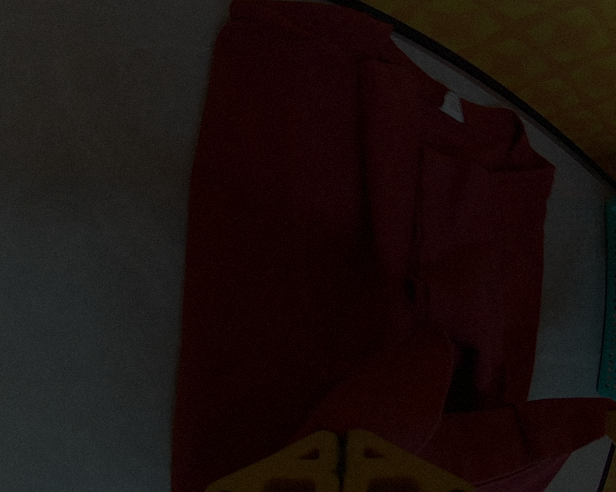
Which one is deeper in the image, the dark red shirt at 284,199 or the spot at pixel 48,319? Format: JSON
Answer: {"estimate": "dark red shirt at 284,199"}
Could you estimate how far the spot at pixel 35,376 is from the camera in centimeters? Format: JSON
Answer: {"estimate_cm": 14}
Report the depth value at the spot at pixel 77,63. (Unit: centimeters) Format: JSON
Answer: {"estimate_cm": 16}
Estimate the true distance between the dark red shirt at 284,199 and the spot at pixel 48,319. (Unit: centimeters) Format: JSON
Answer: {"estimate_cm": 14}
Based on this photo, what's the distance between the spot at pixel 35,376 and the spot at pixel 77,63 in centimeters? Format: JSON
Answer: {"estimate_cm": 16}
